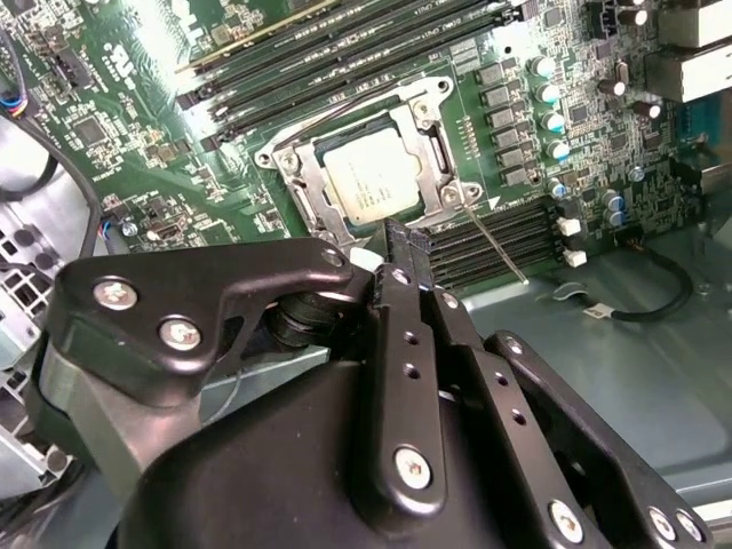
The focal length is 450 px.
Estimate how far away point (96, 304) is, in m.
0.067
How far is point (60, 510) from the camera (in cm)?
25.4
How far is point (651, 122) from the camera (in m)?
0.221
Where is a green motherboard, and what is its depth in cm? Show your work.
Location: (220, 120)
Endpoints: (56, 142), (676, 142)
Size in the image = 676 - 56 = 620 px
Actual size ≈ 31.2 cm
Depth = focal length × actual size / size in the image = 450 × 31.2 / 620 = 22.6 cm
